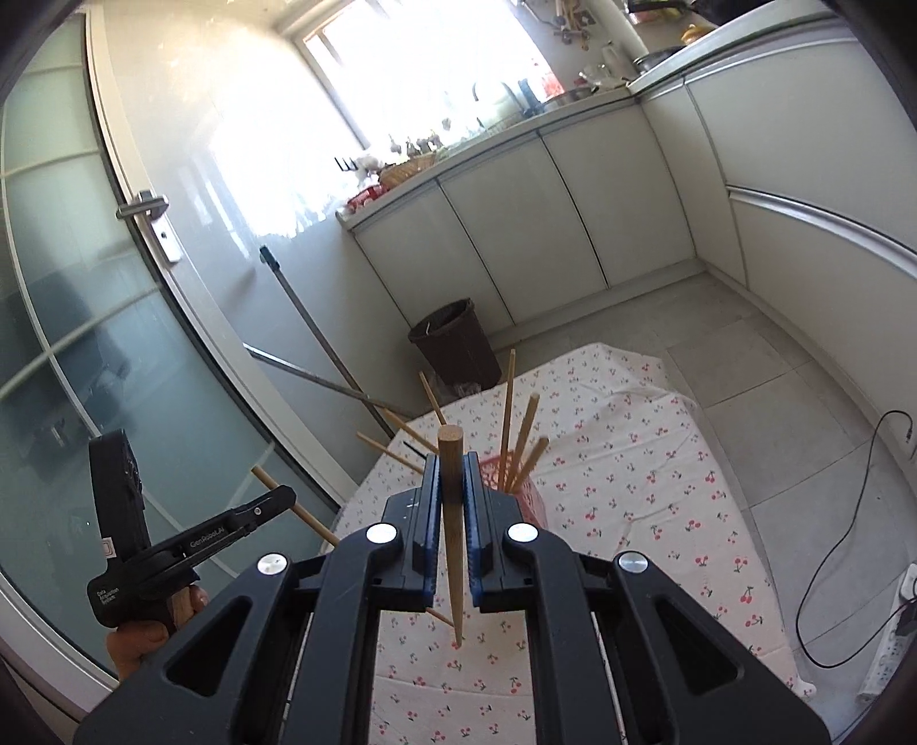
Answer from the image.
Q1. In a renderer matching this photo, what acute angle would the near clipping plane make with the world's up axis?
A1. 25 degrees

